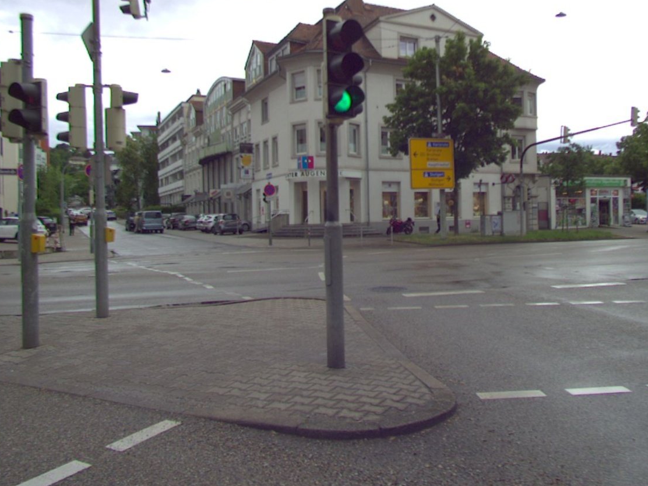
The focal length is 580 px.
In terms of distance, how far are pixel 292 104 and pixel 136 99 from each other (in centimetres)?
2944

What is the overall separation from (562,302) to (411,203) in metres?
29.8

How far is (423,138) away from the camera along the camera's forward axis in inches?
1234

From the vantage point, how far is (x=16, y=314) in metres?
9.46

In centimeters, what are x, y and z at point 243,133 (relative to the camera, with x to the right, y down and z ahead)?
(-749, -1002, 5447)

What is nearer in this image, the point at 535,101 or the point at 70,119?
the point at 70,119

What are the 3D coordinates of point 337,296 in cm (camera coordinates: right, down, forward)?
(24, 92, 1027)

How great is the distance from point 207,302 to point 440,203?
31.4 meters

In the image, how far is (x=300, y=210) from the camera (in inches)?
1466

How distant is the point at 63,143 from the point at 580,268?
11.6m

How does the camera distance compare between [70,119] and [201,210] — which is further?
[201,210]

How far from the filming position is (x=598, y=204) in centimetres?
4853

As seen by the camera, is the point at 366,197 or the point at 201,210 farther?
the point at 201,210

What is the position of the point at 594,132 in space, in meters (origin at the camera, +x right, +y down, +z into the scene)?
(13.07, -5.17, 27.12)

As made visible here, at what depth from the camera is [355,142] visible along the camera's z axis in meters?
36.8

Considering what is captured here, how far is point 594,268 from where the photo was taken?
47.0 ft

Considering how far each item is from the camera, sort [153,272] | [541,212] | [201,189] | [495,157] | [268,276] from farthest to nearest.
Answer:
1. [201,189]
2. [541,212]
3. [495,157]
4. [153,272]
5. [268,276]

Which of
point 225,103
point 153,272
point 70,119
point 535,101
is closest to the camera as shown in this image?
point 70,119

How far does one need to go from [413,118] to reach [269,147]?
15.0 m

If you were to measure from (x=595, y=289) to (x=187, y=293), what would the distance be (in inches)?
299

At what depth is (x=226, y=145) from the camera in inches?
2321

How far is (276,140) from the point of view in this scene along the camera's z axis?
4189cm

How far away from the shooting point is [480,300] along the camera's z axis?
9.45 m
